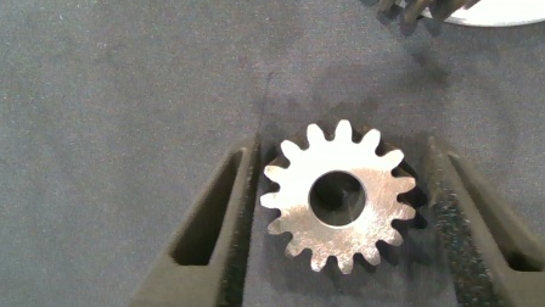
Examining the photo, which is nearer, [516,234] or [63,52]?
[516,234]

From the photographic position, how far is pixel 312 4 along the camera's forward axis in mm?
126

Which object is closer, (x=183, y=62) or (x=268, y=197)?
(x=268, y=197)

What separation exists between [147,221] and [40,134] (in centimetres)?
4.7

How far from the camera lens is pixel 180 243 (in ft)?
0.274

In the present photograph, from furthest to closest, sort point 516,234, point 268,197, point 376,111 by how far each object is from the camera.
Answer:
point 376,111 > point 268,197 > point 516,234

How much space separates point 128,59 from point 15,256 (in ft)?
0.270

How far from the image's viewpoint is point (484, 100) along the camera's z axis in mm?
122

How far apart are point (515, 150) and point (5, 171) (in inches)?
6.85

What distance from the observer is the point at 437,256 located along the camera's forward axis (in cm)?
12.9

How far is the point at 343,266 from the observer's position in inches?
4.18

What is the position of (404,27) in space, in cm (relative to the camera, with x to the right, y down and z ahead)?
(4.2, -4.0, 12.3)

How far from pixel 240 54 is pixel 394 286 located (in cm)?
9.4

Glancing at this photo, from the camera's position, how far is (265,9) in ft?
0.421

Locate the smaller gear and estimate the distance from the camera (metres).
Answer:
(338, 197), 0.128 metres

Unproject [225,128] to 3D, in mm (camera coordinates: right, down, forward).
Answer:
(-15, -8, 134)

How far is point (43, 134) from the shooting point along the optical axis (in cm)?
14.2

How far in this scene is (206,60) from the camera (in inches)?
5.22
